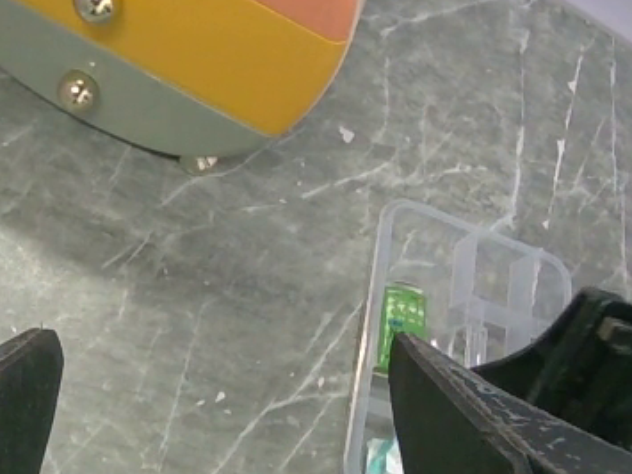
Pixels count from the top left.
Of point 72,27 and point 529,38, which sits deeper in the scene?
Point 529,38

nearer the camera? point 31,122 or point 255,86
Point 255,86

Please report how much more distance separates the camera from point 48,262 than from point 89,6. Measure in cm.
8.5 cm

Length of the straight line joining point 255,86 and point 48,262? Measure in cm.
16.4 cm

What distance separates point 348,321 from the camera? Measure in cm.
46.9 cm

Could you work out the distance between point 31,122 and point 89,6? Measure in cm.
14.2 cm

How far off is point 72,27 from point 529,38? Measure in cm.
45.0 cm

